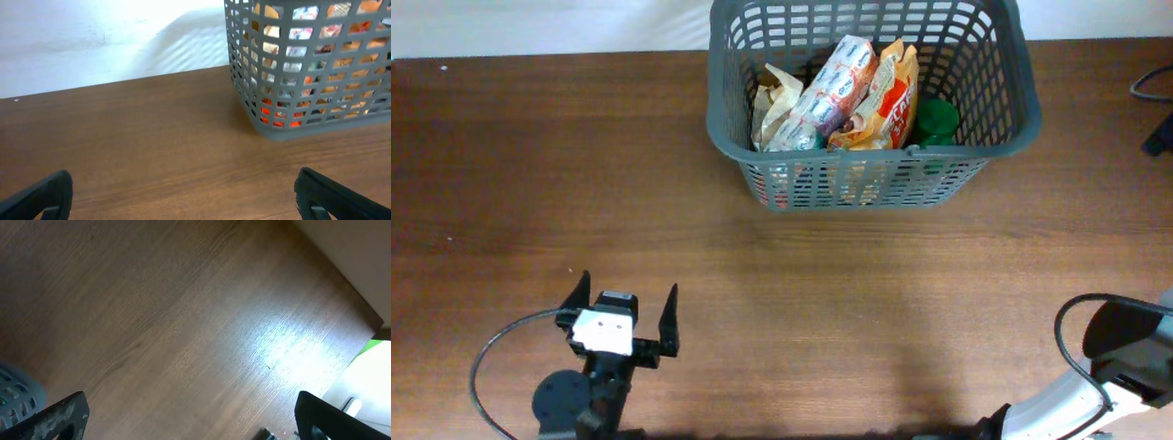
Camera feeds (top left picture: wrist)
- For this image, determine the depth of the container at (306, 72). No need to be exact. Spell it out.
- Two hundred sixty-six millimetres.
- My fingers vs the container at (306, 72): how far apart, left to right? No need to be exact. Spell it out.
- One hundred forty-nine millimetres to the right.
